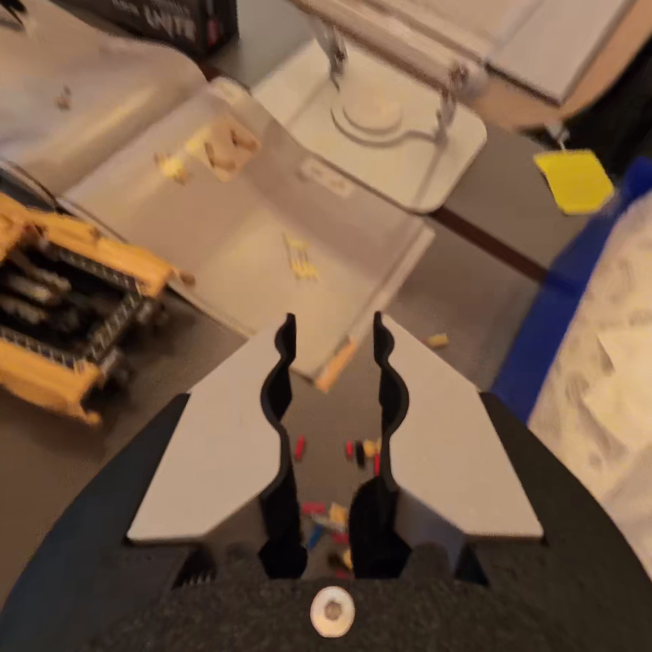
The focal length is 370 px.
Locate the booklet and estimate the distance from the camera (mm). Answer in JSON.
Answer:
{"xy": [261, 248], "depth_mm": 328}

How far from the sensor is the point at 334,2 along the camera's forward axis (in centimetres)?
24.9

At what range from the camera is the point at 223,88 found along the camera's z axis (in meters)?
0.362

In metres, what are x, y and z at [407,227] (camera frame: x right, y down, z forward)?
(0.078, -0.091, 0.356)

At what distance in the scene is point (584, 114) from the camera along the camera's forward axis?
1530 millimetres

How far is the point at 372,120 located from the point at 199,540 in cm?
42.3

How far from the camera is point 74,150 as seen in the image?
32.0 cm

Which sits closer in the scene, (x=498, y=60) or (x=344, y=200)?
(x=498, y=60)

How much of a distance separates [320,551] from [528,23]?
13.34 inches

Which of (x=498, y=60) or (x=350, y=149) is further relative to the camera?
(x=350, y=149)

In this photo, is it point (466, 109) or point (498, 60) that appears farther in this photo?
point (466, 109)

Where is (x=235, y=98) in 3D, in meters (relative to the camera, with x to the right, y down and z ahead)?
(-0.081, -0.205, 0.359)

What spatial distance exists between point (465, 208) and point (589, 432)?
0.245m

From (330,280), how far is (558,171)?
0.964 feet

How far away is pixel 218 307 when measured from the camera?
30.0cm

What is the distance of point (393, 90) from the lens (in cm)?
43.1

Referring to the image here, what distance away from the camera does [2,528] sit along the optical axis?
0.734 ft

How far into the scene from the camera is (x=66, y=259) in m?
0.260
